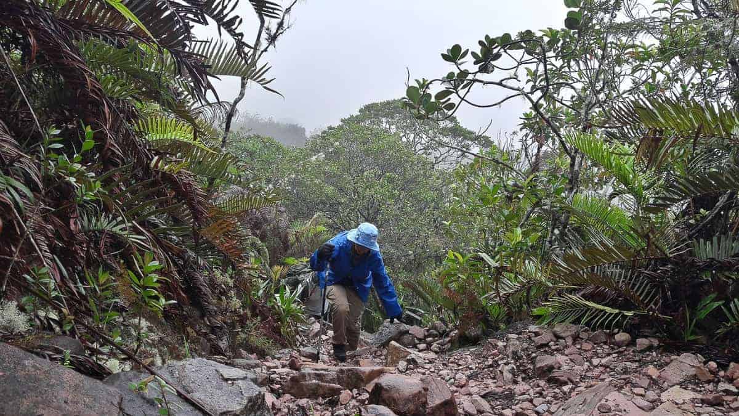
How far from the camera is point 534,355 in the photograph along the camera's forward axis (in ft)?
12.3

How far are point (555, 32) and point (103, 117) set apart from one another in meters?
4.46

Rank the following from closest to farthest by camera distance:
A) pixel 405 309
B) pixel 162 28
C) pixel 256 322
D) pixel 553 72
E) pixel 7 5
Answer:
pixel 7 5
pixel 162 28
pixel 256 322
pixel 553 72
pixel 405 309

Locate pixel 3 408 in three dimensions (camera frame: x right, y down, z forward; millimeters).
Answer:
(-1022, 559, 1396)

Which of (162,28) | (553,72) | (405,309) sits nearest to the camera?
(162,28)

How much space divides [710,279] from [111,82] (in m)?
4.07

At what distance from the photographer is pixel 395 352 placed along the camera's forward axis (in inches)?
186

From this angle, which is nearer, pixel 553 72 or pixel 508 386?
pixel 508 386

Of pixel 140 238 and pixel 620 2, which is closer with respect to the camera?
pixel 140 238

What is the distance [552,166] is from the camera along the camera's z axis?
686 cm

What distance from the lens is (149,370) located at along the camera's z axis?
1788 millimetres

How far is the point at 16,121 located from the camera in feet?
8.86

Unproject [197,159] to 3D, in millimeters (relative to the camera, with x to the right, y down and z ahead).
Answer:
(-1426, -403, 4145)

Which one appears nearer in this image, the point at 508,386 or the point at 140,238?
the point at 140,238

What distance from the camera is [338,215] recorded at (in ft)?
53.3

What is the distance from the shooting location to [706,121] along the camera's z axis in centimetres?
293

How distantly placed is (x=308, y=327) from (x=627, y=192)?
4.63m

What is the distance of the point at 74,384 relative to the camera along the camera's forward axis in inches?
62.9

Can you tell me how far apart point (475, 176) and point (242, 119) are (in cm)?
4917

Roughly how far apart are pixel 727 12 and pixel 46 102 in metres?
5.26

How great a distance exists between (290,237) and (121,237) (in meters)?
8.61

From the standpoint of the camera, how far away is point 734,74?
4.36 m

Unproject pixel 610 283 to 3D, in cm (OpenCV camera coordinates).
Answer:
(172, 54, 357)
